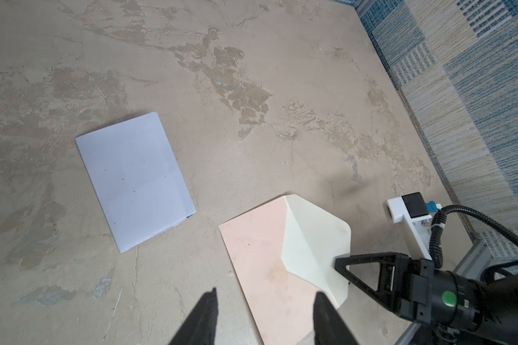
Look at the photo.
<question>Using pixel coordinates with the origin at the top-left corner, does the envelope have a larger x value than the letter?
A. no B. yes</question>
<answer>B</answer>
<question>With the gripper at the image centre, which of its sides is less likely to bump the letter, right or left?
A. left B. right</question>
<answer>B</answer>
